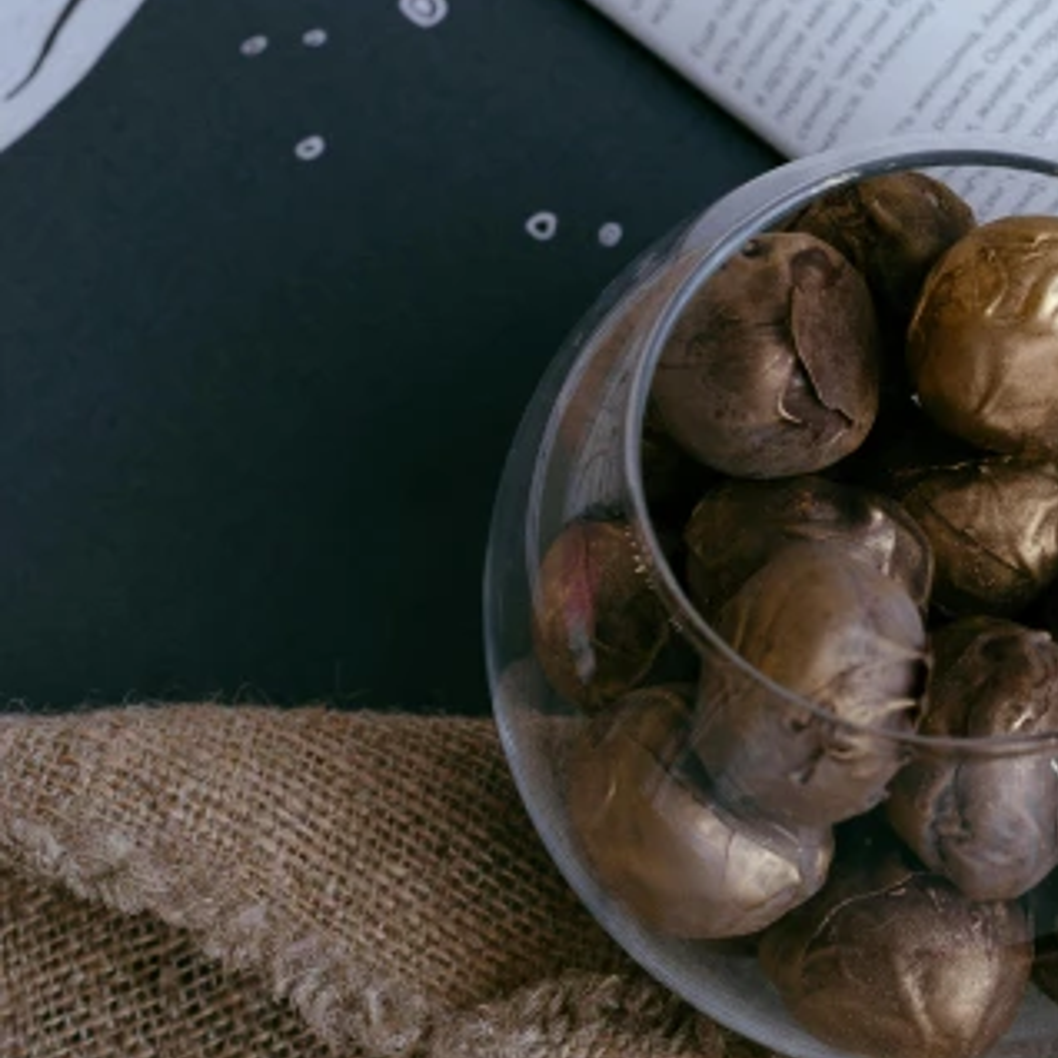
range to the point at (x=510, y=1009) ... 59.2 centimetres
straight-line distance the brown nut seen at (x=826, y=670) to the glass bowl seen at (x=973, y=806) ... 2.9 centimetres
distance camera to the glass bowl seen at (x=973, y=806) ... 51.5 centimetres
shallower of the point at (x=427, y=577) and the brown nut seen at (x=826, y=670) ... The brown nut seen at (x=826, y=670)
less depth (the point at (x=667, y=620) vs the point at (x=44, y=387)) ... The point at (x=667, y=620)
